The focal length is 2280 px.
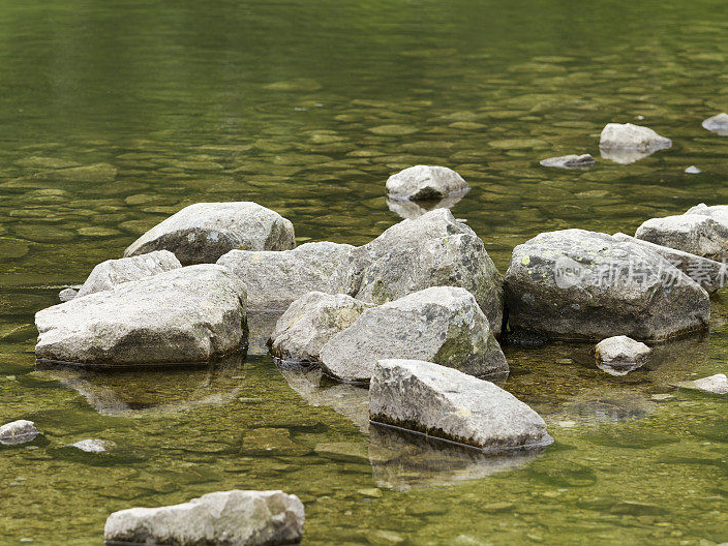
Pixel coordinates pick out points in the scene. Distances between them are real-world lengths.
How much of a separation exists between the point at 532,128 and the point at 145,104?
15.3ft

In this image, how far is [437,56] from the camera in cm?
3022

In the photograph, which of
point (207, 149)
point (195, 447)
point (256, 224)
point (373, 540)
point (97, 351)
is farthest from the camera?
point (207, 149)

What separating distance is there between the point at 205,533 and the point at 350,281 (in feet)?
15.5

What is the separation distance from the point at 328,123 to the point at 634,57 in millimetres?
9111

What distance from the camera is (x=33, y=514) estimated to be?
24.8ft

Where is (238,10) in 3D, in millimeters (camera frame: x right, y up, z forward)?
(-2168, 4523, 39411)

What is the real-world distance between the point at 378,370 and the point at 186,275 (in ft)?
7.51

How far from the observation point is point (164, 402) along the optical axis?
9.74 meters

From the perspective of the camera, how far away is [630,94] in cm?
2543

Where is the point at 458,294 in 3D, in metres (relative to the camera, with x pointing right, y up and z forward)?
(0.42, -0.09, 10.06)

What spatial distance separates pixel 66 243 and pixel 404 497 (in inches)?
284

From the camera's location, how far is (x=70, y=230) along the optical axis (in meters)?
15.3

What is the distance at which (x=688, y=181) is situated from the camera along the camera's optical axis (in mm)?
18055

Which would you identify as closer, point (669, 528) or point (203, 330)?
point (669, 528)

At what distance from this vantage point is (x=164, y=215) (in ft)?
52.7

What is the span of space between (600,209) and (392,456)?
7.97m

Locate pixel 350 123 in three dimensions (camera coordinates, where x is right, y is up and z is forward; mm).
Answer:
(-137, 1465, 22391)

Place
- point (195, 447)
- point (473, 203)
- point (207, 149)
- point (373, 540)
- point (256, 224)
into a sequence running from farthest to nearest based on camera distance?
1. point (207, 149)
2. point (473, 203)
3. point (256, 224)
4. point (195, 447)
5. point (373, 540)

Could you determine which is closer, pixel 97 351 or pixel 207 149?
pixel 97 351

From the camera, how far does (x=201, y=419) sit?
936 cm

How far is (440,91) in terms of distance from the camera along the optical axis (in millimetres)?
25732

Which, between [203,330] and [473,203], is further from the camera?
[473,203]
